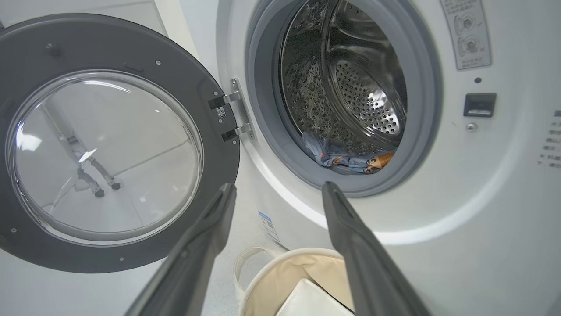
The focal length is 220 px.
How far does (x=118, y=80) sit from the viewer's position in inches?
14.50

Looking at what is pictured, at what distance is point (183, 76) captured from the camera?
41.7 centimetres

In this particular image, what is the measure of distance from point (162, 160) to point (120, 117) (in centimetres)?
10.7

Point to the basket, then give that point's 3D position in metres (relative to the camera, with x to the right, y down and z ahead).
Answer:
(263, 280), at (-0.035, 0.219, 0.443)

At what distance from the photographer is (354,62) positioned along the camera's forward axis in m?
0.684

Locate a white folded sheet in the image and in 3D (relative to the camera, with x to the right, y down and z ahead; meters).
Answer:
(311, 300), at (0.069, 0.279, 0.474)

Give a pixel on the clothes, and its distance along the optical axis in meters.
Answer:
[346, 156], 0.476 meters

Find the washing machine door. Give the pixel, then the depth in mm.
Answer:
[103,149], 397 mm

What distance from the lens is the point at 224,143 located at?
1.644 feet

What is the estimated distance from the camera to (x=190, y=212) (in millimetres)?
491

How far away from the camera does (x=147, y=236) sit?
1.510 feet

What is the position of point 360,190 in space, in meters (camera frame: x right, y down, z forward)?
(0.139, 0.028, 0.374)

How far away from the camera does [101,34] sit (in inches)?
13.15

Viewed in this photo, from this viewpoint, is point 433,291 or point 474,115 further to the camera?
point 433,291

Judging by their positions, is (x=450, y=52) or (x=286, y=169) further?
(x=286, y=169)

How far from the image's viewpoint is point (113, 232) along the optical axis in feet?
1.412

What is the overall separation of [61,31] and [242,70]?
29.0cm

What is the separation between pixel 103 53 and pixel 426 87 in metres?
0.474

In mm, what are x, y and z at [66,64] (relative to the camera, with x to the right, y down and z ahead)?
(-338, -174, 324)

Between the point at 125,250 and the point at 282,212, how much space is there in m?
0.368

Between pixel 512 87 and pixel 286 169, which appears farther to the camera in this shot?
pixel 286 169
